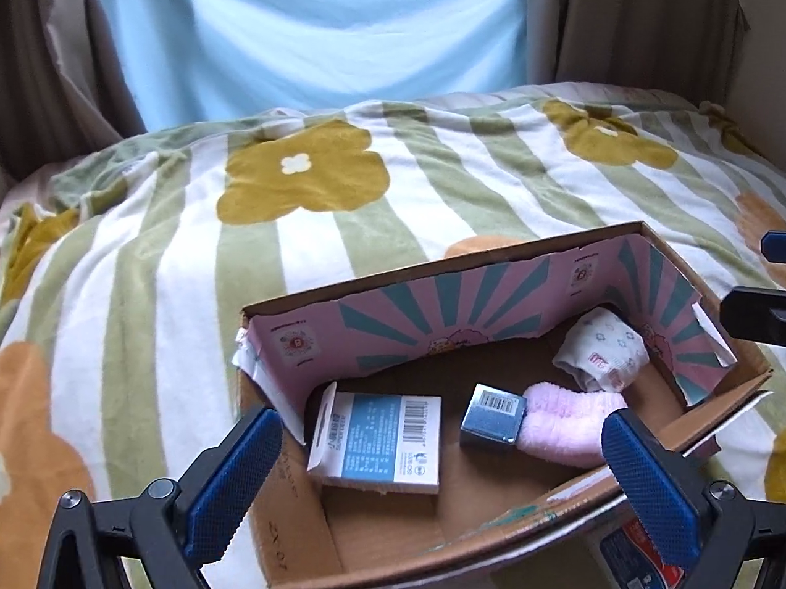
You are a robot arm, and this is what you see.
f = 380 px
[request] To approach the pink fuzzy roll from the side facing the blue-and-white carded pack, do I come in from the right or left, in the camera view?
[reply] left
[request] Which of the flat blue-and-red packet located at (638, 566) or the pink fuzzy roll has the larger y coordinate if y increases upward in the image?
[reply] the pink fuzzy roll
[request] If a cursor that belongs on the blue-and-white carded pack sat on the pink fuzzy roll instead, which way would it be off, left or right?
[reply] right
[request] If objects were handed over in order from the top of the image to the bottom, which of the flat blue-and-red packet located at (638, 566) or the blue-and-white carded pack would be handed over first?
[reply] the blue-and-white carded pack
